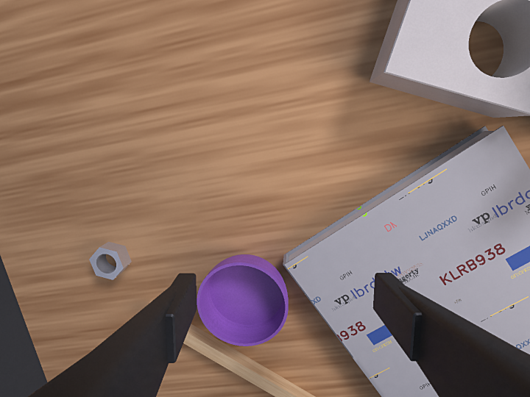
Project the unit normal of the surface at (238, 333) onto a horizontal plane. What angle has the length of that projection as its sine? 84 degrees
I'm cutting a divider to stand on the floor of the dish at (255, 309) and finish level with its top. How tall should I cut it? 1.6 centimetres
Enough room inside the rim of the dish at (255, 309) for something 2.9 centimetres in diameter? Yes
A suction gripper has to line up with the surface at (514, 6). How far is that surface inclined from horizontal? 90 degrees
